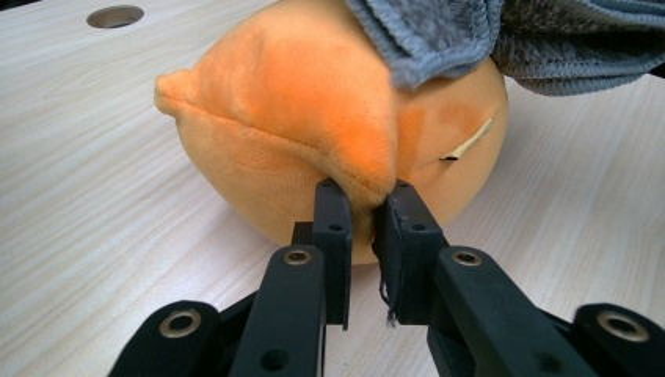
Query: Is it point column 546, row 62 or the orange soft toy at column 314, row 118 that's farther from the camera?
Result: point column 546, row 62
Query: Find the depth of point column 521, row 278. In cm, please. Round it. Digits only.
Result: 16
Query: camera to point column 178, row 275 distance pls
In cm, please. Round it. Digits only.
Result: 16
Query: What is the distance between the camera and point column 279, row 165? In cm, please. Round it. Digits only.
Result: 10
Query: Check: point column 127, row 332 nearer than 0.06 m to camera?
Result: no
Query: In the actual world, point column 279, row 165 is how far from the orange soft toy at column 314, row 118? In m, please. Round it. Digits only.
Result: 0.02
